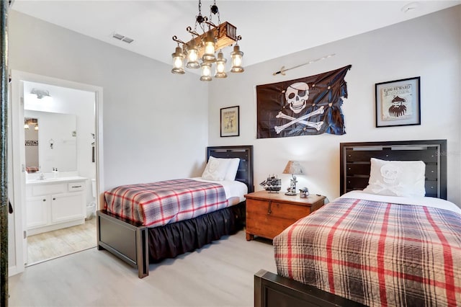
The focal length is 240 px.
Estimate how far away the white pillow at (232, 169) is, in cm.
397.3
